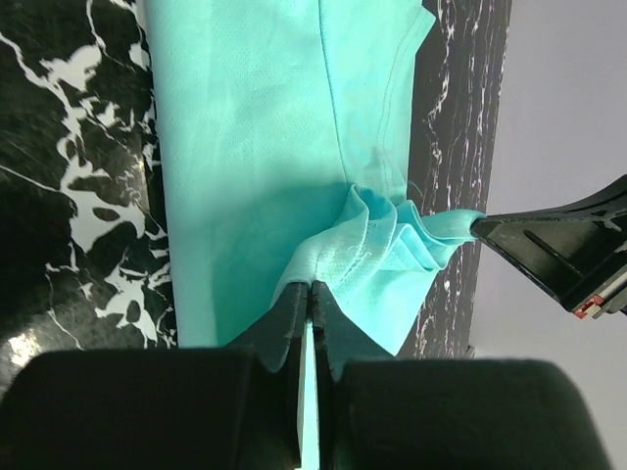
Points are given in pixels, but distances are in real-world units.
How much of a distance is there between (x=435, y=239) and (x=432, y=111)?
0.554 ft

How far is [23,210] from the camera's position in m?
0.119

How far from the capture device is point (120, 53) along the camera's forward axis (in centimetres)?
13.3

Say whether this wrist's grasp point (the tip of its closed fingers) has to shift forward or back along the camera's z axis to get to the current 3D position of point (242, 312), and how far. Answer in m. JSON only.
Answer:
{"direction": "forward", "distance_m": 0.040}

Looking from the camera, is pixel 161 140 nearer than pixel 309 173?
Yes

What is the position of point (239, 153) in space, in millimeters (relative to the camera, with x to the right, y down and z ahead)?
(-35, -40, 179)

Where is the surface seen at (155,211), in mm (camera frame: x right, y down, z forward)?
(-66, -11, 157)

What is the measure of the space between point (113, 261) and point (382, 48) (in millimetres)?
215

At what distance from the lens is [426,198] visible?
40.6cm

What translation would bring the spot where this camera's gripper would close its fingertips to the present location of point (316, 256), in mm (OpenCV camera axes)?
(3, -12, 11)

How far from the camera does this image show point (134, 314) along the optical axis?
158 millimetres

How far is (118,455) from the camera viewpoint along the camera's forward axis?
2.8 cm

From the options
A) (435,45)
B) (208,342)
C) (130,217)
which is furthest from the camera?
(435,45)

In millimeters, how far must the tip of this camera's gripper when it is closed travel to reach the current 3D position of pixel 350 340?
65

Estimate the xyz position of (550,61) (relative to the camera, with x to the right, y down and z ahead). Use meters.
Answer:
(0.358, -0.270, 0.574)

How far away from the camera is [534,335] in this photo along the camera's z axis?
73.8 centimetres

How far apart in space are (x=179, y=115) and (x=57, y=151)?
4.6 cm

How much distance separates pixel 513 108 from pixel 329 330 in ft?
2.175

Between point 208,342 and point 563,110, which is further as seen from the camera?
point 563,110

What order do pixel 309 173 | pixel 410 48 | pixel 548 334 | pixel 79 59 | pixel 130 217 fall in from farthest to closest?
pixel 548 334 → pixel 410 48 → pixel 309 173 → pixel 130 217 → pixel 79 59

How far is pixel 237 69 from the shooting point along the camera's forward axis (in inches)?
6.69

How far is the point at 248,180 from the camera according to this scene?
186 millimetres

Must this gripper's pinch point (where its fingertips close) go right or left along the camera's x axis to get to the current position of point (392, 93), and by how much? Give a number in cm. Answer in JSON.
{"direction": "right", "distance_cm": 5.9}

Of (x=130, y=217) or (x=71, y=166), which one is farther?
(x=130, y=217)

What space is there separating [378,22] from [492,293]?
2.067ft

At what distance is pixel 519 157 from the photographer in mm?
639

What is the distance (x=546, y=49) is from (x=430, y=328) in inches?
17.98
